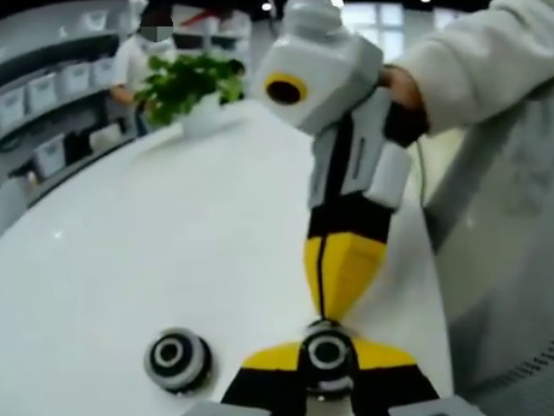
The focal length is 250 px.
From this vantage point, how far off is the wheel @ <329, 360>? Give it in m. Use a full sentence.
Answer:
The wheel @ <329, 360> lies at roughly 0.108 m from the camera.
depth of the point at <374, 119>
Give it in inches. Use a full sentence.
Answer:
Relative to the camera, the point at <374, 119> sits at a depth of 5.1 in.
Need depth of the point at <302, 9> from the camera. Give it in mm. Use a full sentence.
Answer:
The point at <302, 9> sits 117 mm from the camera.
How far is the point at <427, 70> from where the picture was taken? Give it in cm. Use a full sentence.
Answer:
Relative to the camera, the point at <427, 70> sits at a depth of 15.5 cm.
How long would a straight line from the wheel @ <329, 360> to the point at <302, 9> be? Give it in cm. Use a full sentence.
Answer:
The wheel @ <329, 360> and the point at <302, 9> sit about 19.3 cm from each other.
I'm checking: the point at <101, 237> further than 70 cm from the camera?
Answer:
no
